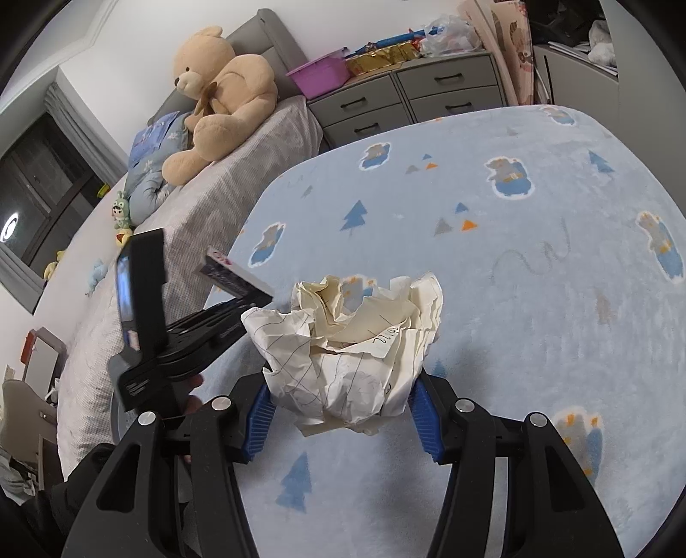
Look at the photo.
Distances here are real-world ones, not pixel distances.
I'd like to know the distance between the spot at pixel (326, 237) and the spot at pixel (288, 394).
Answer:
Roughly 10.2 in.
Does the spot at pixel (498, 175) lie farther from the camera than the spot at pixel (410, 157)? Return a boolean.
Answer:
false
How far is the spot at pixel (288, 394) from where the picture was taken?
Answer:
It's about 3.5 in away.
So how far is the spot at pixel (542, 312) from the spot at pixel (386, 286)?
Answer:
Straight line: 5.4 in.
